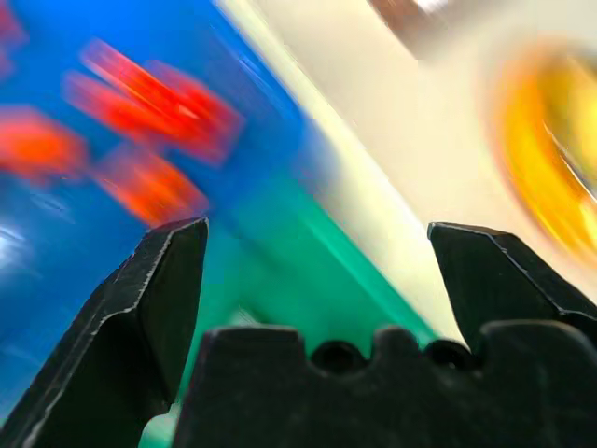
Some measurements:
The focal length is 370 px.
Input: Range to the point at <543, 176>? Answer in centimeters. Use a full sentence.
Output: Looking through the camera, the point at <543, 176> is about 23.5 cm away.
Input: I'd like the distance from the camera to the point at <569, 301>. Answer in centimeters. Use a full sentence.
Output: The range from the camera to the point at <569, 301> is 6.0 cm.
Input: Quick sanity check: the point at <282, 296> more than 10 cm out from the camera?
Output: yes
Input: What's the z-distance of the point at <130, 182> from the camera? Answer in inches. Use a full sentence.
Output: The point at <130, 182> appears at a camera distance of 7.0 in.
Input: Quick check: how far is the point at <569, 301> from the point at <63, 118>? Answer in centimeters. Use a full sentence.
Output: In the real scene, the point at <569, 301> and the point at <63, 118> are separated by 20.6 cm, point to point.
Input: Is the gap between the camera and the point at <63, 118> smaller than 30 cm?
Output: yes
